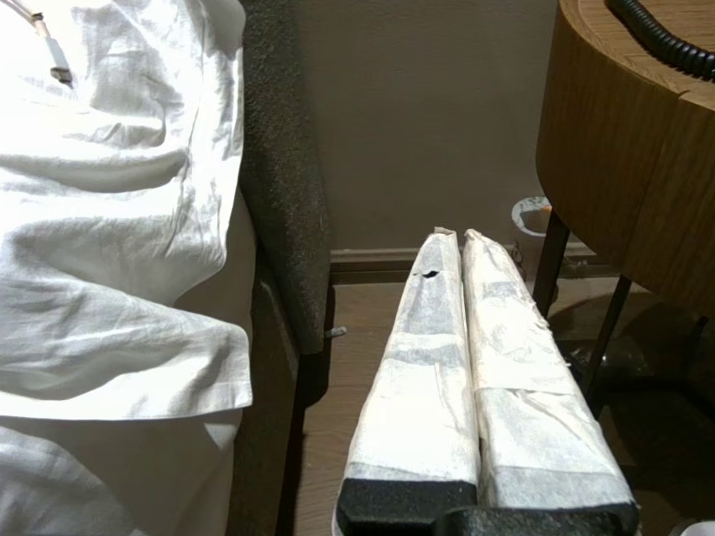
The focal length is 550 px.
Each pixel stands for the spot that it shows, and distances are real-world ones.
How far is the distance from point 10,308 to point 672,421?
0.85 metres

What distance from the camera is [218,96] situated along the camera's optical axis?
417mm

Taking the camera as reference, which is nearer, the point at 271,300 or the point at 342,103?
the point at 271,300

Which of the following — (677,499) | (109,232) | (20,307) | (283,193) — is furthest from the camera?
(677,499)

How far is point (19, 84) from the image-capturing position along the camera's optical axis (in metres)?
0.32

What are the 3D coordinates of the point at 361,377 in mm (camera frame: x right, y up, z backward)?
(8, -184, -911)

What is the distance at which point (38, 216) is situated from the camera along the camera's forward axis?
26.8cm

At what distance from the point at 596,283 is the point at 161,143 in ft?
2.81

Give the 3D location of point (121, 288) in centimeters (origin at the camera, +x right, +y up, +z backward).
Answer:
(-12.9, -1.1, -31.2)

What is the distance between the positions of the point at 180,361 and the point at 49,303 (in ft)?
0.23

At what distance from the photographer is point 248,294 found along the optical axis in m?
0.58

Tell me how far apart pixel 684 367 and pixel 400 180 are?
0.54m

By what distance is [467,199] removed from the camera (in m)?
0.92

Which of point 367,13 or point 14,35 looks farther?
point 367,13

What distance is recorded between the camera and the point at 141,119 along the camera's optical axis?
0.37m

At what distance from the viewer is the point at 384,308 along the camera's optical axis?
1.01 metres

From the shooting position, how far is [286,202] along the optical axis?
2.038ft

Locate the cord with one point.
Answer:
(710, 59)
